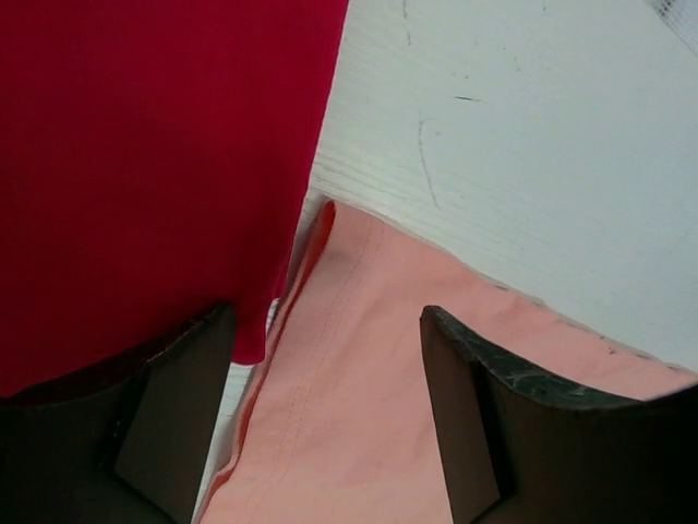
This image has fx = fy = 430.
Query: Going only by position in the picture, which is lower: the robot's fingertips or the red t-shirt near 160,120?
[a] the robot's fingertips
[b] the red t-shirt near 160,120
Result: a
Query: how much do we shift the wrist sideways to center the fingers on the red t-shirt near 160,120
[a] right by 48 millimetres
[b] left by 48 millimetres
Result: b
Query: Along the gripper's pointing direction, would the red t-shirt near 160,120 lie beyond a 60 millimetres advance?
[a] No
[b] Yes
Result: a
